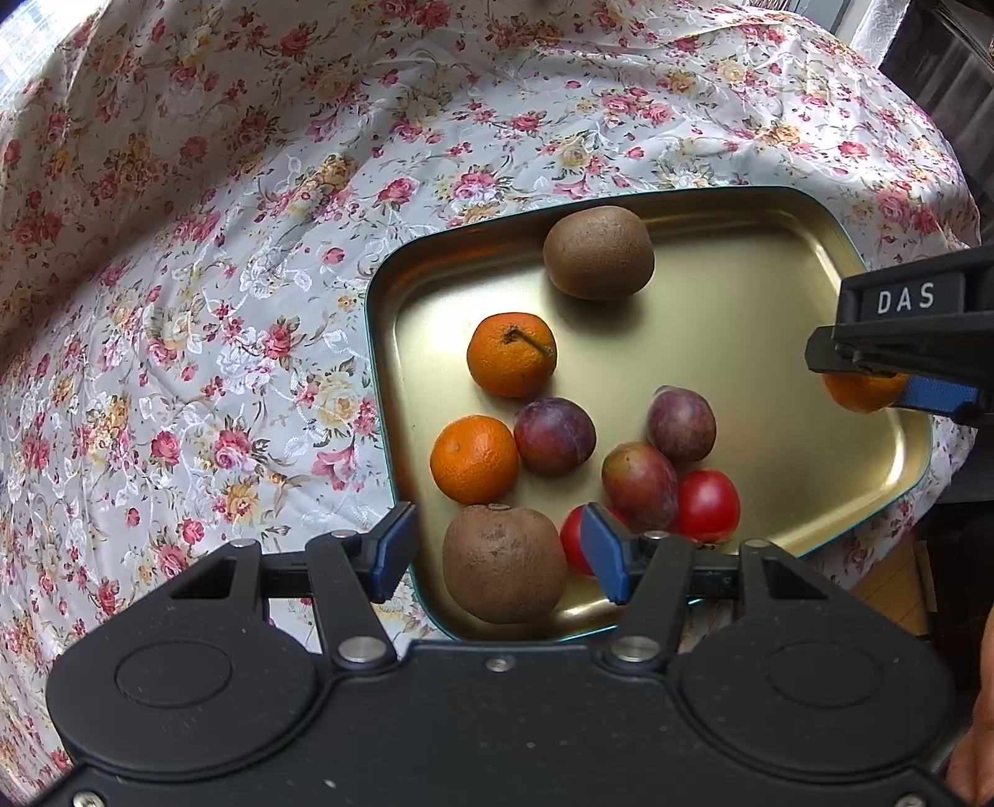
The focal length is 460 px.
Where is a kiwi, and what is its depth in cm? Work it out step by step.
Position in the image: (502, 556)
Endpoints: (442, 564), (566, 564)
Size in pixels = 566 - 442 = 124 px
Physical size: about 5.1 cm
Depth = focal length * physical size / size in pixels = 460 * 5.1 / 124 = 18.9 cm
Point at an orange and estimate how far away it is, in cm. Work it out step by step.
Position in the image: (474, 455)
Endpoints: (430, 459), (517, 459)
Size in pixels = 517 - 430 = 87 px
Physical size: about 4.0 cm
Depth = focal length * physical size / size in pixels = 460 * 4.0 / 87 = 21.1 cm
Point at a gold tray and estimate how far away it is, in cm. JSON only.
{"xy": [750, 264], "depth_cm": 25.6}
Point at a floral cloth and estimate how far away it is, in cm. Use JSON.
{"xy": [212, 177], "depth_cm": 29.4}
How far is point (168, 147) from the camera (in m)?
0.252
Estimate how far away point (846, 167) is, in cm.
24.7
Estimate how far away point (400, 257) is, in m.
0.235
